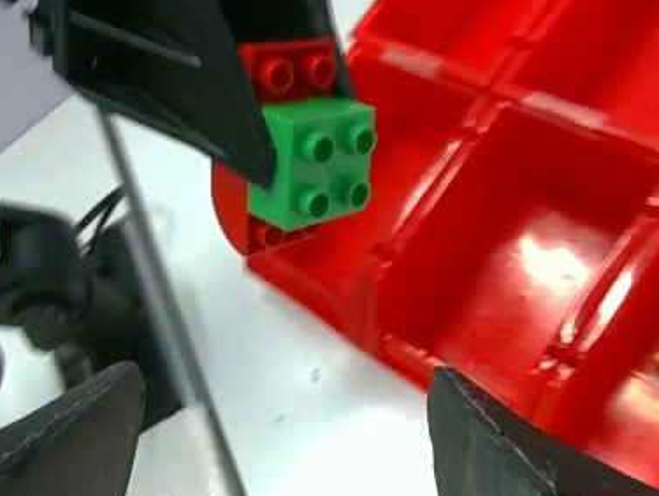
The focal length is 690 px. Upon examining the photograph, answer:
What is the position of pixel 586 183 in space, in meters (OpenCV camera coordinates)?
(0.157, -0.039, 0.430)

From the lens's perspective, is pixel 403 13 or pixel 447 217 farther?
pixel 403 13

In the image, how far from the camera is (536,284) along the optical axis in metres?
0.446

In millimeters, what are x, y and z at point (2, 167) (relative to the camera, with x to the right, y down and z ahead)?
(-362, -88, 755)

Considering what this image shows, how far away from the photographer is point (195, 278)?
0.580 metres

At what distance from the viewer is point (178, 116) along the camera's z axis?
0.208 meters

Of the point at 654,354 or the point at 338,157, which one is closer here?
the point at 338,157

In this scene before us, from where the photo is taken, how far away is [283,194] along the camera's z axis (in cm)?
19.3

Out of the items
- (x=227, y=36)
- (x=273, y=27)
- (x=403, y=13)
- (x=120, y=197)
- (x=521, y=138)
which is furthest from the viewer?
(x=120, y=197)

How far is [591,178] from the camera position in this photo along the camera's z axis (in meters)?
0.422

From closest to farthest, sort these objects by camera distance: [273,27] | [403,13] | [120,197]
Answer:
1. [273,27]
2. [403,13]
3. [120,197]

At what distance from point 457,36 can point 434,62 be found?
12.1cm

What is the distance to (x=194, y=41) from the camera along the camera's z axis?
192 millimetres

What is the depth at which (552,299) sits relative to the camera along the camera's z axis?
1.434 ft

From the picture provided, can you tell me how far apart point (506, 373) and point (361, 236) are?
0.151 meters

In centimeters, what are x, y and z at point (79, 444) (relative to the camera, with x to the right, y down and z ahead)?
(-4.0, 3.2, 10.8)

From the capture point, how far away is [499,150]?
43.7 centimetres

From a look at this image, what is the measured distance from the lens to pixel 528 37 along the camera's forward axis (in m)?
0.427

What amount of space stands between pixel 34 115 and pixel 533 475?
2.526ft

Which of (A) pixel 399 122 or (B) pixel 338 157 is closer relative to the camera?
(B) pixel 338 157

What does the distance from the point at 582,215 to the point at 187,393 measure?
315mm

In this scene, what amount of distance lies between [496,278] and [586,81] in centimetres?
15.0

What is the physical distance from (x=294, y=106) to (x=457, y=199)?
25.0 cm
